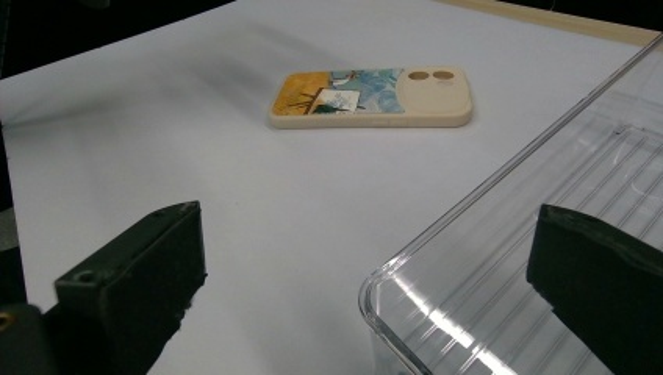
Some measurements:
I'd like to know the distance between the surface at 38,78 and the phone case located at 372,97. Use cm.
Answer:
44.6
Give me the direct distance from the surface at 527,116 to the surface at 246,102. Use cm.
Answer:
24.3
